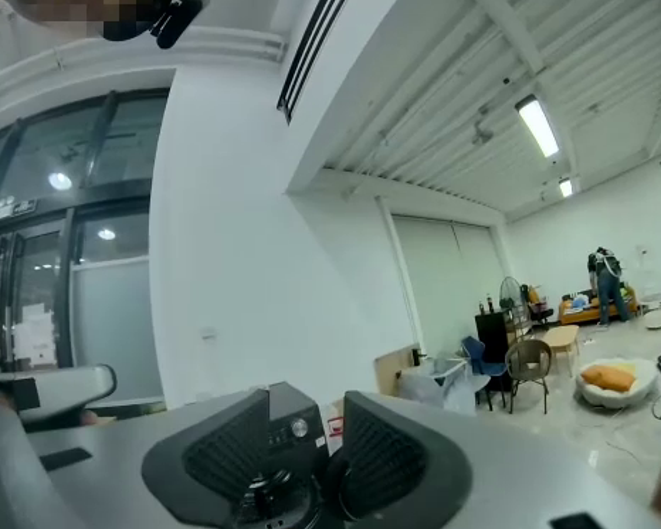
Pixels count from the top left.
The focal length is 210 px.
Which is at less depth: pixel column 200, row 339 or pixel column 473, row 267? pixel column 200, row 339
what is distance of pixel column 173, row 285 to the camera 4.0 feet
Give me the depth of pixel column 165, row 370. 3.4 feet
